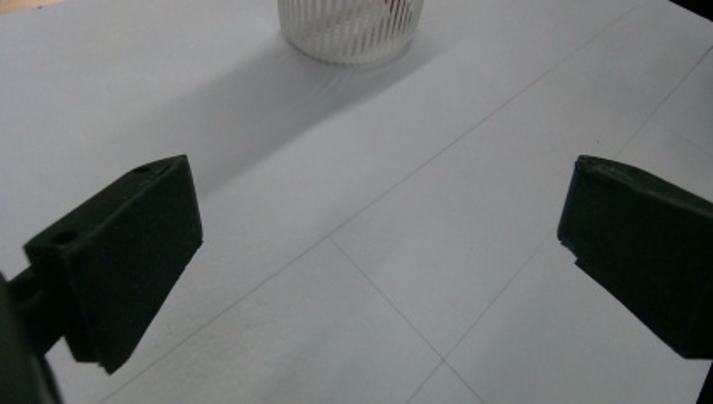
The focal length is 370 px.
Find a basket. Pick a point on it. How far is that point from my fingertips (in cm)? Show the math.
Where the fingertips would meet: at (372, 186), depth ≈ 10.8 cm
Basket: at (350, 32), depth ≈ 27.4 cm
Forward = object depth − fingertip depth = 27.4 − 10.8 = 16.6 cm
Right of the fingertips ≈ -0.9 cm
Down from the fingertips ≈ -12.3 cm
Distance = √(forward² + right² + down²) = √(16.6² + (-0.9)² + (-12.3)²) = 20.7 cm
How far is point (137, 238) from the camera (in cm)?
6.6
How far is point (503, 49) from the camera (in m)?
0.351
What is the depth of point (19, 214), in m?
0.197
